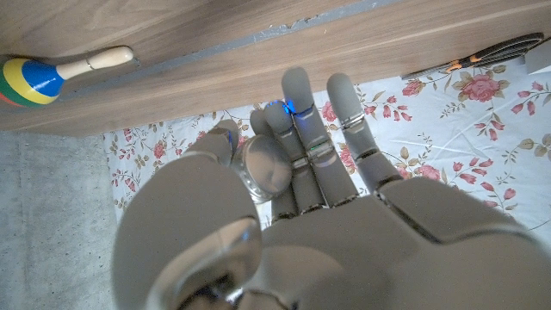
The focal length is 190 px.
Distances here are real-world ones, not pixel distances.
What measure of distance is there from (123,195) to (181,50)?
2.250 ft

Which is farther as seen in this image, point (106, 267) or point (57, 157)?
point (106, 267)

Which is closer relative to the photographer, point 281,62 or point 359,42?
point 359,42

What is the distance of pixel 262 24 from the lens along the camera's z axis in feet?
0.79

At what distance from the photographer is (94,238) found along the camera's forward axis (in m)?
0.75

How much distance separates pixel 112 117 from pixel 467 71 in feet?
2.92

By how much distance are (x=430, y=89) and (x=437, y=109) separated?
0.05 meters

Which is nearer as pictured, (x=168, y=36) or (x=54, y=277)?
(x=168, y=36)

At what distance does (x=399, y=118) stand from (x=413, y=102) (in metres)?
0.04

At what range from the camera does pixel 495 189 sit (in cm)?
39.5

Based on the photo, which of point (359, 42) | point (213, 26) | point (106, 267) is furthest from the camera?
point (106, 267)

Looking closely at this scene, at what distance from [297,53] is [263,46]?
6.3 centimetres

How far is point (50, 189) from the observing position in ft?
2.13

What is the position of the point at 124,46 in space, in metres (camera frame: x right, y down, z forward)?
(-0.195, -0.138, 0.254)

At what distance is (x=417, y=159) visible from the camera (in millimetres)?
438

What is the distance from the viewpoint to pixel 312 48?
1.000ft

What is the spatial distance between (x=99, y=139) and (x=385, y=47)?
1001 millimetres

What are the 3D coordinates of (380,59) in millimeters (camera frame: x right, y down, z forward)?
(207, -175, 365)

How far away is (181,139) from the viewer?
2.111 feet

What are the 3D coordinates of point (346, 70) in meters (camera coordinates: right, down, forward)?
(0.154, -0.168, 0.391)

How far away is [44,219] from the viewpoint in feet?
2.06

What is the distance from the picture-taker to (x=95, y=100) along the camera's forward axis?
0.41 meters

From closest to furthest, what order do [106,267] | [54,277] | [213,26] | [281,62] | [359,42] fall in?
[213,26]
[359,42]
[281,62]
[54,277]
[106,267]
